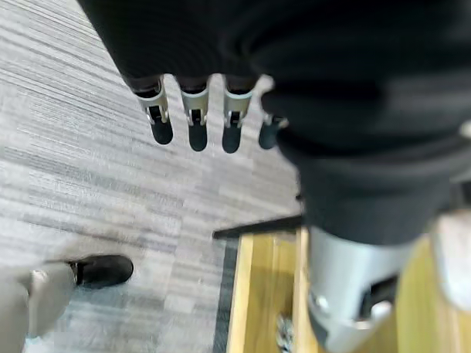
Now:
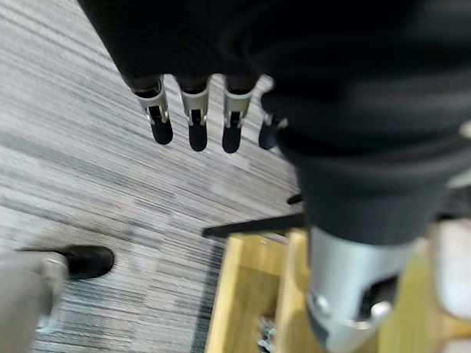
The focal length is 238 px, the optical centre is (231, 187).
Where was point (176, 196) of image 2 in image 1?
[186, 201]
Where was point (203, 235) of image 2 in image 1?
[215, 237]
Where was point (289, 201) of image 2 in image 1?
[296, 200]
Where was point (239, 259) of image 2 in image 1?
[253, 260]
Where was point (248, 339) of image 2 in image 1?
[268, 338]
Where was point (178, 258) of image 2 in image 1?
[194, 261]
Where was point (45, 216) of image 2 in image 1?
[65, 229]
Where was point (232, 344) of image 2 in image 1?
[252, 343]
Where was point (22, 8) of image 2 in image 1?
[24, 29]
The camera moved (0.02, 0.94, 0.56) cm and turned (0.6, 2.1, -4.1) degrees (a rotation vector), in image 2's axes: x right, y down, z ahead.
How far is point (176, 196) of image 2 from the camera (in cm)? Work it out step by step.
Match in image 1: (186, 201)
Lens distortion: small
With the camera's turn undone = (186, 201) rotated by (-0.6, -2.1, 4.1) degrees = (176, 200)
Shift in y = 200 - 196 = 4 px, too small to triangulate
Depth by eye ≈ 60.0 cm
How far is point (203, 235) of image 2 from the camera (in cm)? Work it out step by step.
Match in image 1: (215, 237)
Lens distortion: small
With the camera's turn undone = (215, 237) rotated by (-0.6, -2.1, 4.1) degrees = (203, 238)
Shift in y = 238 - 235 = 3 px, too small to triangulate
Depth by eye ≈ 61.1 cm
